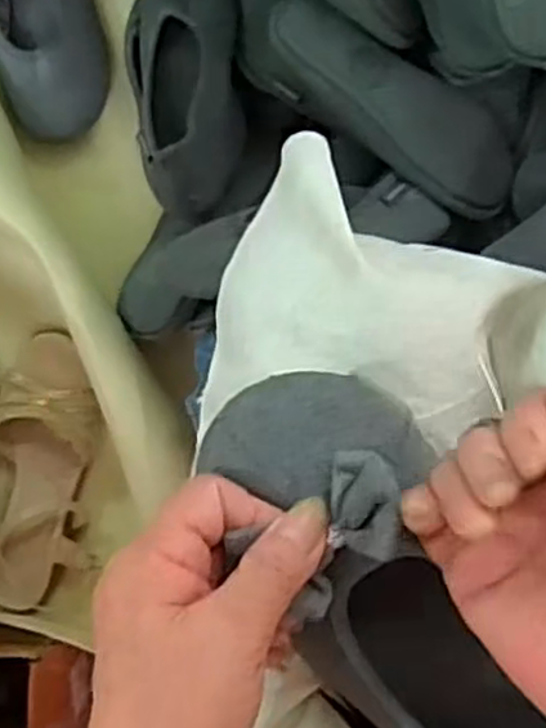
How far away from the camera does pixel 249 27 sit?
779 mm

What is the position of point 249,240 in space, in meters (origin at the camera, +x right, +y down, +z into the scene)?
(-0.012, -0.065, 0.473)

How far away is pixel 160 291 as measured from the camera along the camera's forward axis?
0.73 metres

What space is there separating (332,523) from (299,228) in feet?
0.55

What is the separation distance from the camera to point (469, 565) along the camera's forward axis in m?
0.33

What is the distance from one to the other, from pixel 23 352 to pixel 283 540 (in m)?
0.59

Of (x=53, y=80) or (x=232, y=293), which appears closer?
(x=232, y=293)

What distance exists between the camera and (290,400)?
350 mm

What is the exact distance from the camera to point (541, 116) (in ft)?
2.59

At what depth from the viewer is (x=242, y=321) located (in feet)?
1.48

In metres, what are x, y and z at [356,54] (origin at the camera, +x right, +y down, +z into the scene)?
(0.068, -0.250, 0.719)

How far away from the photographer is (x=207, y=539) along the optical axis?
0.33 m

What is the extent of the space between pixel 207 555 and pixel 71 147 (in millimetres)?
590

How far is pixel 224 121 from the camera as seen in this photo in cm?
78.5

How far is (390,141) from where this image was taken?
2.389 ft

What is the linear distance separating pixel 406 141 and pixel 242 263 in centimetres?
31.0

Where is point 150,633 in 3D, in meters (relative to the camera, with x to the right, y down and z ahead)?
(-0.039, 0.087, 0.299)

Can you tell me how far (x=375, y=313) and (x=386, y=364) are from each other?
23 millimetres

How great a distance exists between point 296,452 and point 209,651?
0.08 m
